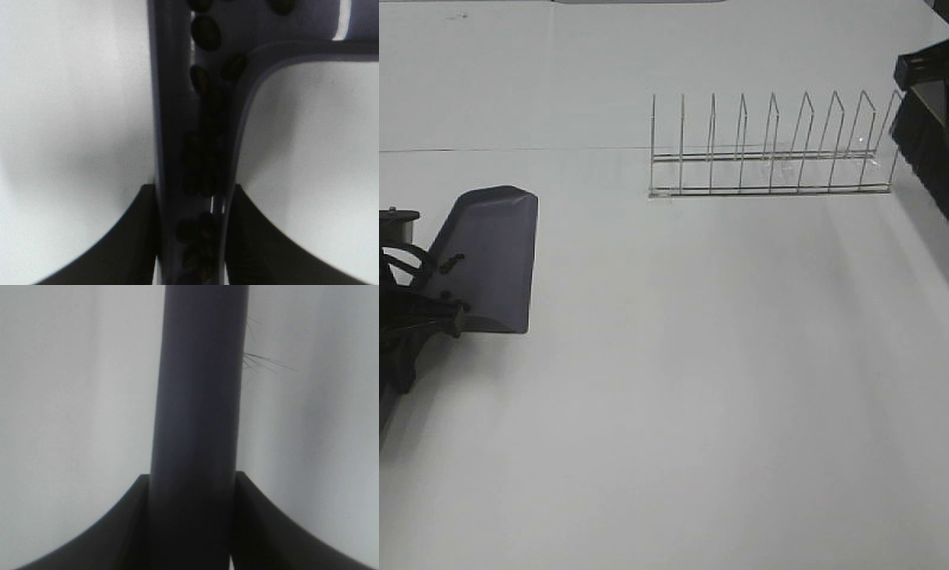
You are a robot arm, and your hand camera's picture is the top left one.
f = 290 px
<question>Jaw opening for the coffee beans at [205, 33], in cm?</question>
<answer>The estimated width of the coffee beans at [205, 33] is 1.1 centimetres.</answer>
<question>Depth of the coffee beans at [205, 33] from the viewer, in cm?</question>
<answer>Measured from the camera, the coffee beans at [205, 33] is 10.6 centimetres away.</answer>
